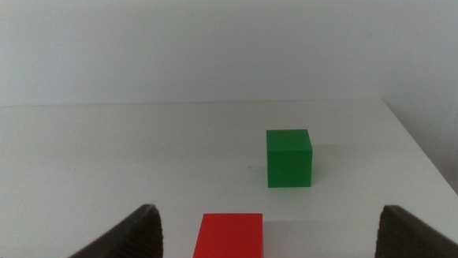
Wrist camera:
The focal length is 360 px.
Q1. Which would a tape measure from the camera show a smaller reading for, the green cube at pixel x=289, y=158 or the red cube at pixel x=229, y=243?
[A] the red cube
[B] the green cube
A1. [A] the red cube

Q2. Suppose the image is rotated 180 degrees. Which of the green cube at pixel x=289, y=158 or the red cube at pixel x=229, y=243 would end up nearer the bottom edge?
[A] the green cube
[B] the red cube
A2. [A] the green cube

Q3. Rejecting the object shown lower in the frame, which of the red cube at pixel x=229, y=243 or the green cube at pixel x=289, y=158 would be chosen?
[A] the red cube
[B] the green cube
A3. [B] the green cube

